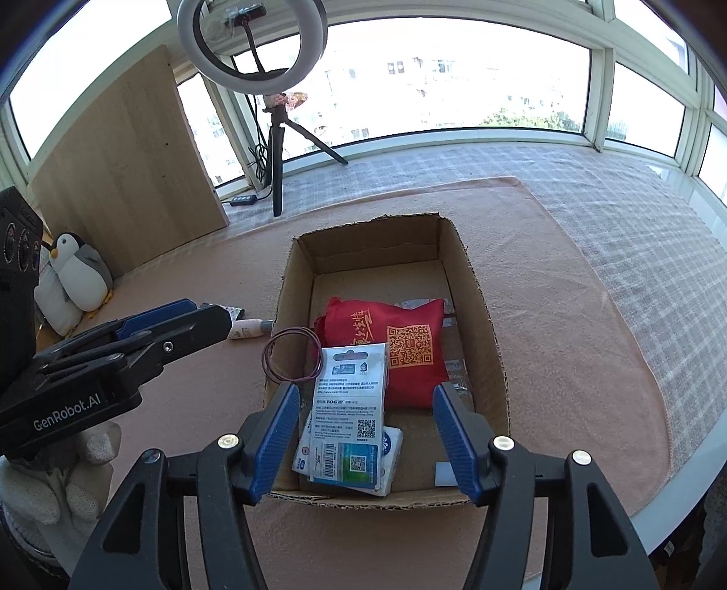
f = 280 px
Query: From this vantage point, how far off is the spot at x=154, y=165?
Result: 36.0 centimeters
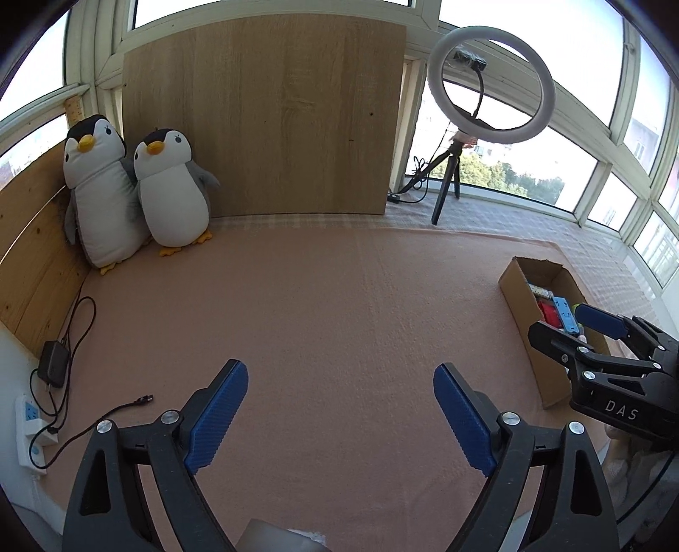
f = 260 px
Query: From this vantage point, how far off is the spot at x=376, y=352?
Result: 32.3 centimeters
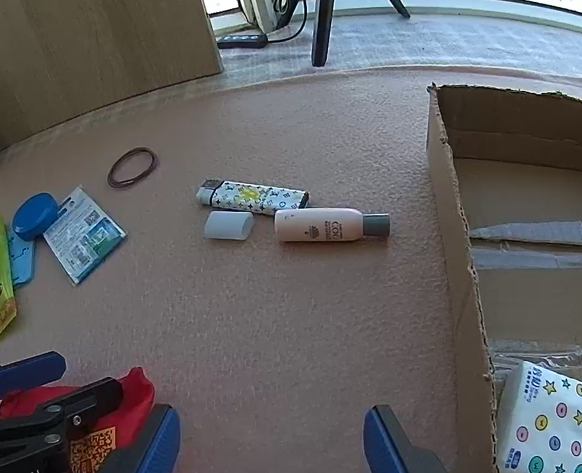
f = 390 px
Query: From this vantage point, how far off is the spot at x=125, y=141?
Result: 38.7 centimeters
